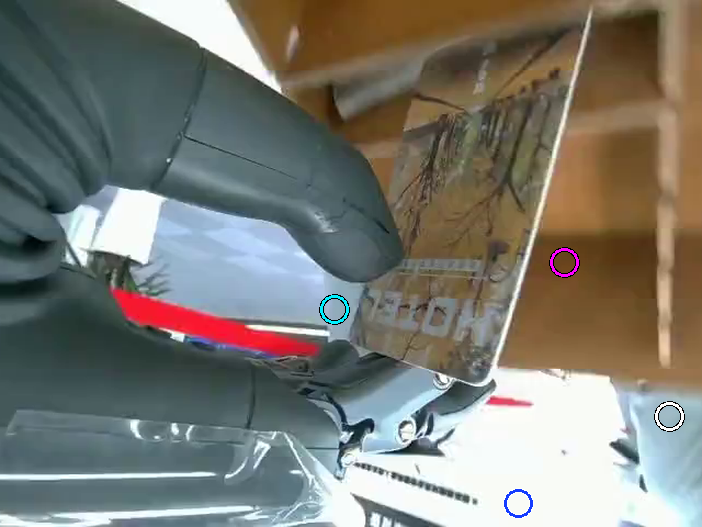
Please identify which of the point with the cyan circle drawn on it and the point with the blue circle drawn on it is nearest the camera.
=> the point with the cyan circle drawn on it
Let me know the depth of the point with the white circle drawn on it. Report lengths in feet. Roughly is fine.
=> 2 ft
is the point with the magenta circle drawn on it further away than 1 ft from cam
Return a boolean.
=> false
